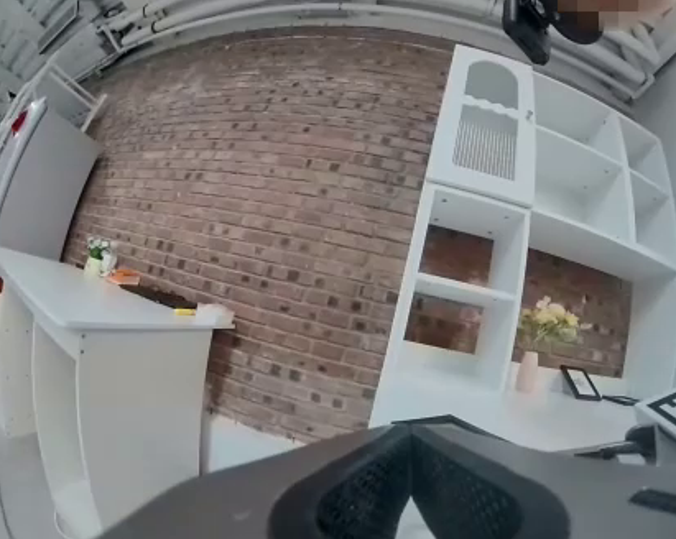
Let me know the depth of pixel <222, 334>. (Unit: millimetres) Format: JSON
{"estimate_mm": 944}
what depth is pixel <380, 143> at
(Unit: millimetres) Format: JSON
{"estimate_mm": 986}
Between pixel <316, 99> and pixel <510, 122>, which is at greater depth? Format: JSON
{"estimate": "pixel <316, 99>"}
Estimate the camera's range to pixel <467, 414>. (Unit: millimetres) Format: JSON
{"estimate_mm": 315}
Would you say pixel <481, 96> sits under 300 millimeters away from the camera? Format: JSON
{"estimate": false}
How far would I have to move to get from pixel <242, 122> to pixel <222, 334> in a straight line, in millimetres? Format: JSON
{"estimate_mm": 972}
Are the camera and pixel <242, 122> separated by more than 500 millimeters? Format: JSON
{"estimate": true}
